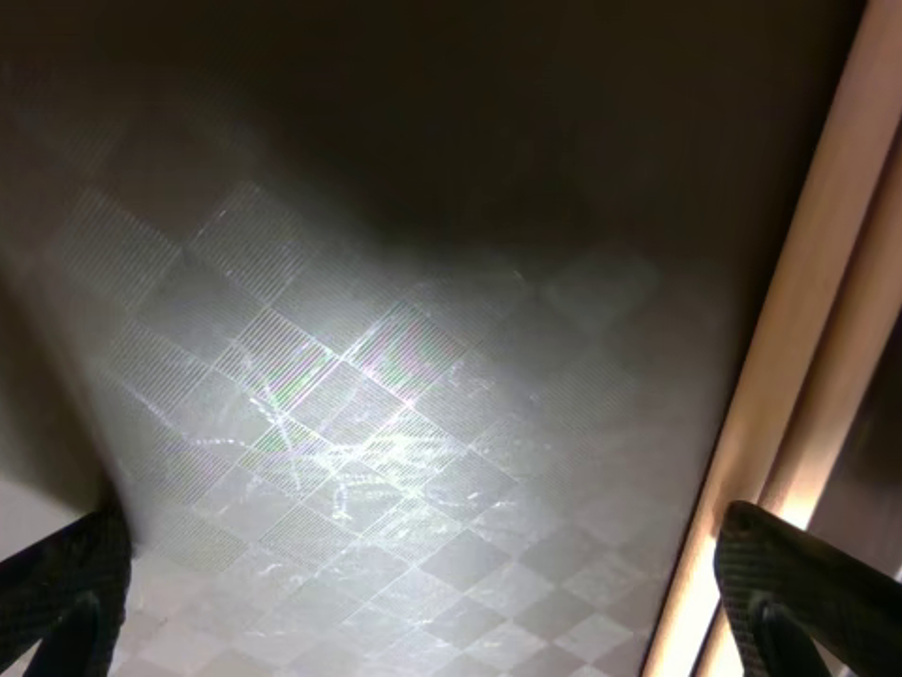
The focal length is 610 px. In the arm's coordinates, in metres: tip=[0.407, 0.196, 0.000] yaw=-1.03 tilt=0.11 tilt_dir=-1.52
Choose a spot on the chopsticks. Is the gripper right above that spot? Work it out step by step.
Chopsticks: pixel (816, 322)
Where the gripper would land: (411, 520)
Offset right in the image ≈ 0.057 m
Offset up in the image ≈ 0.037 m
Image right, in the arm's axes = (cos(yaw), sin(yaw)) = (cos(-1.03), sin(-1.03)) = (0.515, -0.857)
Image up, in the arm's axes = (-sin(yaw), cos(yaw)) = (0.857, 0.515)
Move = offset right × image right + offset up × image up = 0.057 × (0.515, -0.857) + 0.037 × (0.857, 0.515) = (0.061, -0.030) m
Target = tip + move = (0.407, 0.196) + (0.061, -0.030) = (0.468, 0.166) m
Distance to move = √(0.061² + (-0.030)²) = 0.068 m
Lined up (within 0.02 m)? 0.068 ≥ 0.02, so no
